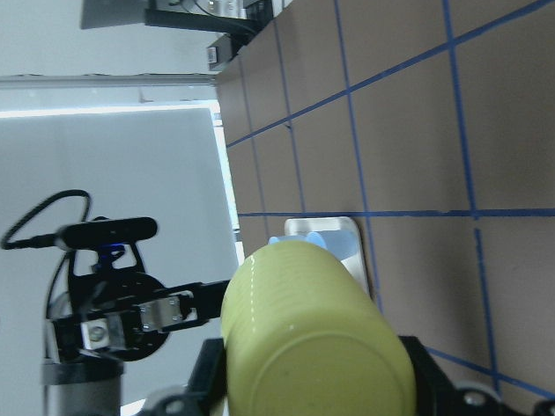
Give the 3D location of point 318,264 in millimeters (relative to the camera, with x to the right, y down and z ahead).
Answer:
(16, 22, 160)

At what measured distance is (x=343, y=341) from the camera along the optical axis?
0.116m

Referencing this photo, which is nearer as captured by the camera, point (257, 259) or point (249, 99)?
point (257, 259)

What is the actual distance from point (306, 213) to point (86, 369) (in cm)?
74.3

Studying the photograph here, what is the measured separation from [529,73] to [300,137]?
0.566 m

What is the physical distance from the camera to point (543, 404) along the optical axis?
10.4 centimetres

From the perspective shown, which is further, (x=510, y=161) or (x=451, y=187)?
(x=451, y=187)

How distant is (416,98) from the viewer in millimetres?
693

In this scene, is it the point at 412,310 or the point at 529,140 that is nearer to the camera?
the point at 529,140

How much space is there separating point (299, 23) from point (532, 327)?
763 mm

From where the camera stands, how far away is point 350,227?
885mm

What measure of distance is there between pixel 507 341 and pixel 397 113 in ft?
1.368

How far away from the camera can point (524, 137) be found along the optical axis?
1.791 feet

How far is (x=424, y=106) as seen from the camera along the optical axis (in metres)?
0.681

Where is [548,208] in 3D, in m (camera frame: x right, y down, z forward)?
(0.356, 0.001, 0.534)

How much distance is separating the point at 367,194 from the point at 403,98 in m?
0.216

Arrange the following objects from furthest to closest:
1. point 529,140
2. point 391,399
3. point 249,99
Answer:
point 249,99 → point 529,140 → point 391,399

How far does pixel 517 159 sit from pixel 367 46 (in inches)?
13.99

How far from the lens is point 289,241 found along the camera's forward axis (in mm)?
193

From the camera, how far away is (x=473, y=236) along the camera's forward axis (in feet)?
2.099

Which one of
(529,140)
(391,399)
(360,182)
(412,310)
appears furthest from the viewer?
(360,182)

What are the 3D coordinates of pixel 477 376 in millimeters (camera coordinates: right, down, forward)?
(340, 288, 690)

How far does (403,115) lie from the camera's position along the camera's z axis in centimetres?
72.4
